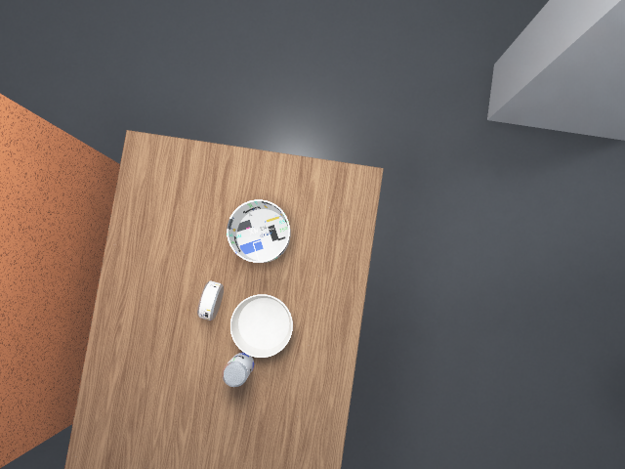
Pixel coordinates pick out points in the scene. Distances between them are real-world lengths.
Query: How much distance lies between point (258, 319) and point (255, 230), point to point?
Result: ~0.209 metres.
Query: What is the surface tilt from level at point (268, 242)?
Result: ~0 degrees.
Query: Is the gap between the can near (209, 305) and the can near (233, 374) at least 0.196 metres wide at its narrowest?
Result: No.
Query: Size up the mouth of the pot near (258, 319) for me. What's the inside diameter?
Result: ~0.133 metres.
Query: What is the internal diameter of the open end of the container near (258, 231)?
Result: ~0.130 metres.
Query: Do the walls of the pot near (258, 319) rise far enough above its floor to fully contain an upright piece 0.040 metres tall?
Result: Yes.
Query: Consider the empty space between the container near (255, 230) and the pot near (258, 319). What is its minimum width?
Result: ~0.070 metres.
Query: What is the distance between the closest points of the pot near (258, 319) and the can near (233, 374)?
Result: ~0.009 metres.
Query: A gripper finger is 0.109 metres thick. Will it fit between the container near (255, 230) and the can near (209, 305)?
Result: No.
